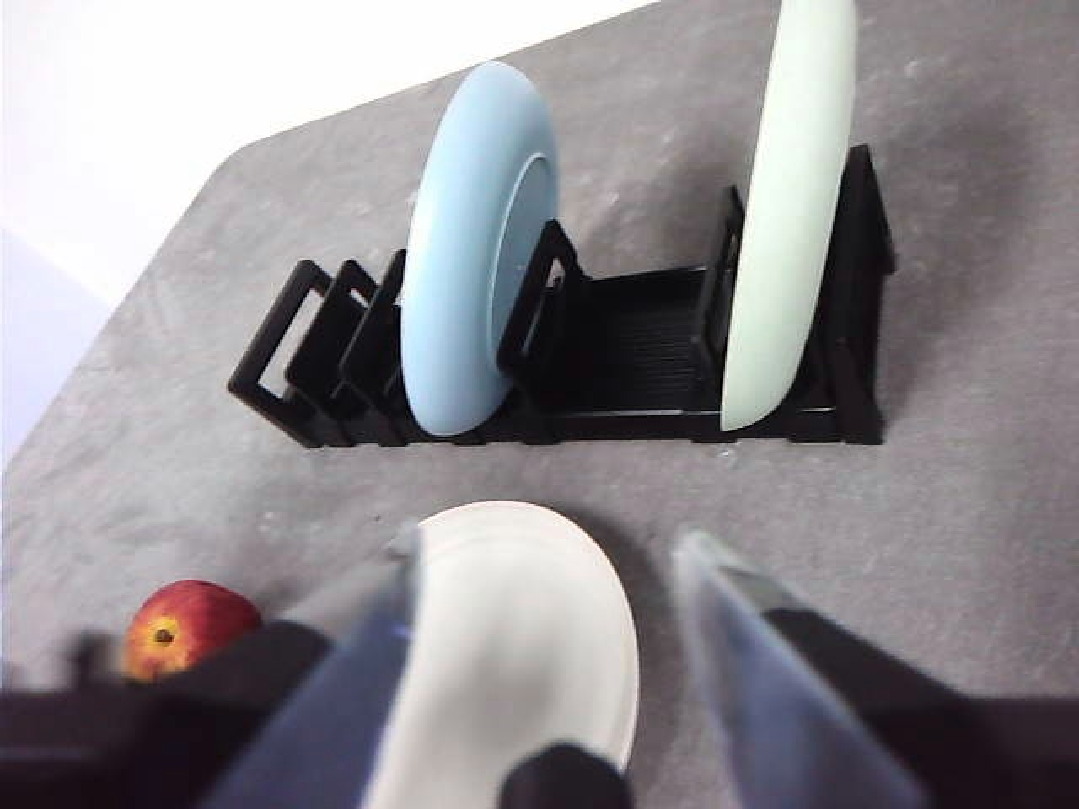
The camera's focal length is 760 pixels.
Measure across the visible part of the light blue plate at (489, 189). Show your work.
Actual size: about 17.8 cm
Edges: (428, 431), (520, 75)
Size in the image = sqrt((520 - 428)^2 + (431 - 75)^2) = 368 px
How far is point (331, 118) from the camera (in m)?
0.908
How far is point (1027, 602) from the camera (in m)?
0.287
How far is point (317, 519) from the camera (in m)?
0.509
